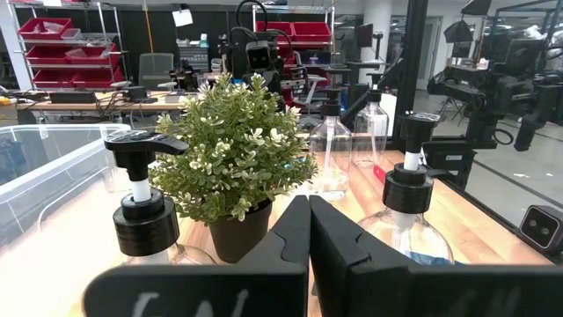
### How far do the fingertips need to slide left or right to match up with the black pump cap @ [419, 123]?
Right by 72 mm

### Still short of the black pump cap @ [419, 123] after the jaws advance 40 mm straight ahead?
Yes

